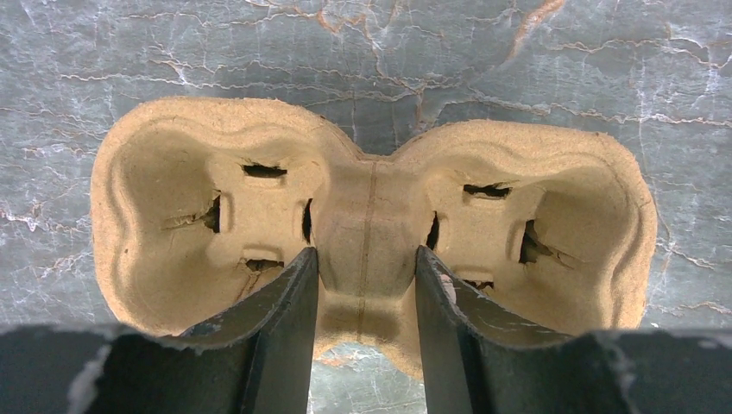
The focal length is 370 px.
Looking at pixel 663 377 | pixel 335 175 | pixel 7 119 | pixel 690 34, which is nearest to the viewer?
pixel 663 377

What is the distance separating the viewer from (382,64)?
0.201m

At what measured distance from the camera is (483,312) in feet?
0.271

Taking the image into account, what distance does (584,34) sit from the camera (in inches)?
7.62

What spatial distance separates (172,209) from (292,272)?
0.276 feet

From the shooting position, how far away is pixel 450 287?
9.9 centimetres

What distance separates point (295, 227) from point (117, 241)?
7.3 centimetres

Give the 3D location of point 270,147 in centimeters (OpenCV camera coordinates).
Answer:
(-4.0, -2.3, 14.5)

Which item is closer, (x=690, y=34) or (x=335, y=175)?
(x=335, y=175)

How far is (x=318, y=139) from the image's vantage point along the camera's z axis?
0.134m

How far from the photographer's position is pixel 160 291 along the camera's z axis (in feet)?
0.532

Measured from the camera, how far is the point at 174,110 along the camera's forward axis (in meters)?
0.138

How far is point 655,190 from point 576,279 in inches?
4.28

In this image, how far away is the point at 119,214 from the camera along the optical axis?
147mm

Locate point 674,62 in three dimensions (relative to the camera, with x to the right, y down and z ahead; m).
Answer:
(0.160, -0.077, 0.196)

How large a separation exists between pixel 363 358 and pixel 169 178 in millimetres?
165

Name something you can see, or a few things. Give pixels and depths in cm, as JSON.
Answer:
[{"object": "cardboard carrier", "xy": [552, 198], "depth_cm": 16.1}]

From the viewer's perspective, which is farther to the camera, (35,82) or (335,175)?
(35,82)
